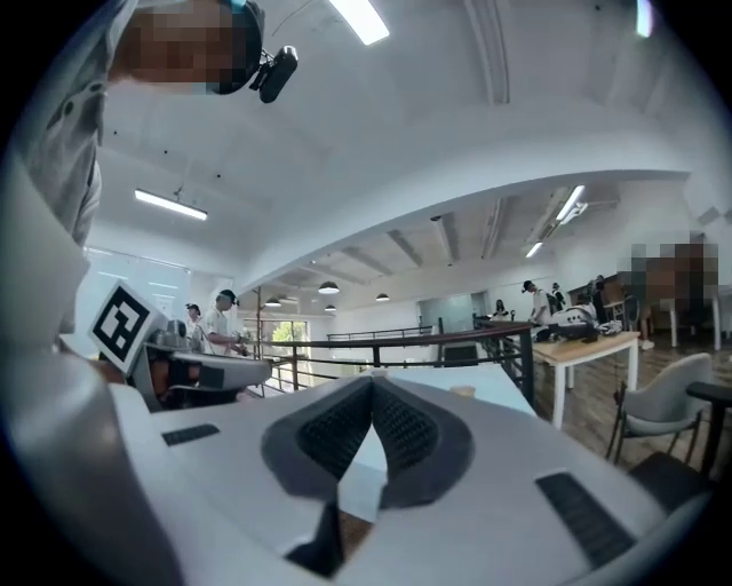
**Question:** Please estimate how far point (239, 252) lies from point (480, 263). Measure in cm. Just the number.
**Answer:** 717.6

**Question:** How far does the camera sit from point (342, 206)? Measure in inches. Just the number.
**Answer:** 82.3

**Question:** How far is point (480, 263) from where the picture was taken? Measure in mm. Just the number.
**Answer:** 5350

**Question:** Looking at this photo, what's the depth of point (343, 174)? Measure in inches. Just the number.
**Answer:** 87.0

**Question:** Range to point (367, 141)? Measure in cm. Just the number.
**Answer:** 206.5

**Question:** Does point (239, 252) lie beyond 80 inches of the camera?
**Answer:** yes

